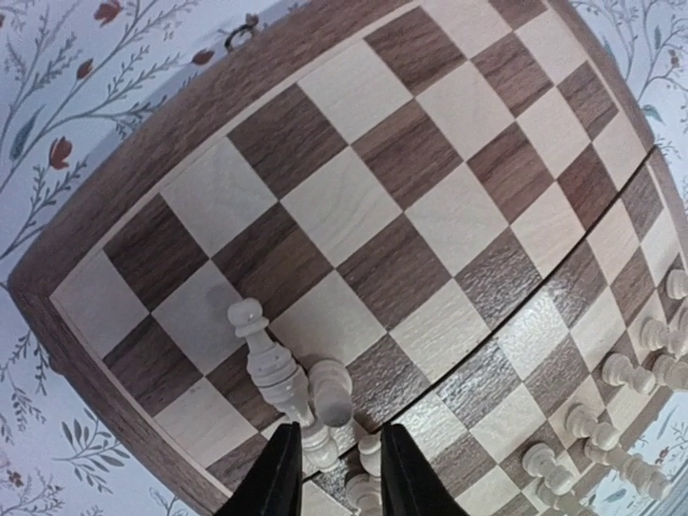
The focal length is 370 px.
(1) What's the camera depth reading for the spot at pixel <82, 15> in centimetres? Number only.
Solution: 12.6
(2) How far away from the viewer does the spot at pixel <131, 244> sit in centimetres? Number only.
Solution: 11.5
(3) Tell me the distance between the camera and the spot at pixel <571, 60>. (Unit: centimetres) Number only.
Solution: 12.9
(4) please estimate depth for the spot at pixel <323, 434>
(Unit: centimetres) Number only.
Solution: 11.5
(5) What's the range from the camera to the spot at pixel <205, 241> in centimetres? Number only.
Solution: 11.8
